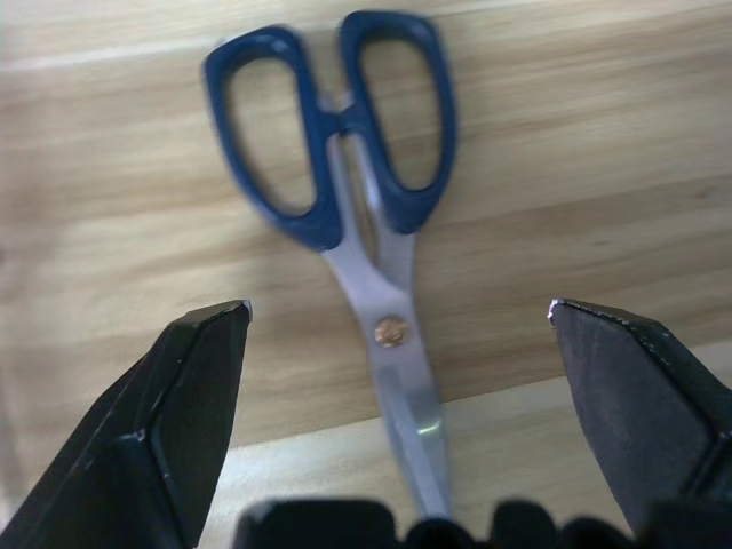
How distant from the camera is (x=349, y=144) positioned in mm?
149

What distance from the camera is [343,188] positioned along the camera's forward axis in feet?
0.478

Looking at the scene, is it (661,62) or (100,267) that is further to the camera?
(661,62)

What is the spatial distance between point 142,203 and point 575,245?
14.6 cm

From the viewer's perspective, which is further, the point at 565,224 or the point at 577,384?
the point at 565,224

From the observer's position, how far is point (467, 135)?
15.6 centimetres

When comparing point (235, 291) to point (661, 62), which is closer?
point (235, 291)

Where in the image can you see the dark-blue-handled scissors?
(342, 217)

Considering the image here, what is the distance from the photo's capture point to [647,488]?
2.82 inches

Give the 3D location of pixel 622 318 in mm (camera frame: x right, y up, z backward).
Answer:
(46, -7, -81)

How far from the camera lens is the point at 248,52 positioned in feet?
0.497

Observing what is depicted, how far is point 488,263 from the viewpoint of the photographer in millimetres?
150

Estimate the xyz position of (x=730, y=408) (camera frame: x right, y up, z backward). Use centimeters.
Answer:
(5.1, -1.8, -6.2)

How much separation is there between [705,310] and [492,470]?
92mm

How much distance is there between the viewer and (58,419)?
0.138 m

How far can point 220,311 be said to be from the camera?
0.091 metres

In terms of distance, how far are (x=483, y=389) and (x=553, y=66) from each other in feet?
0.389
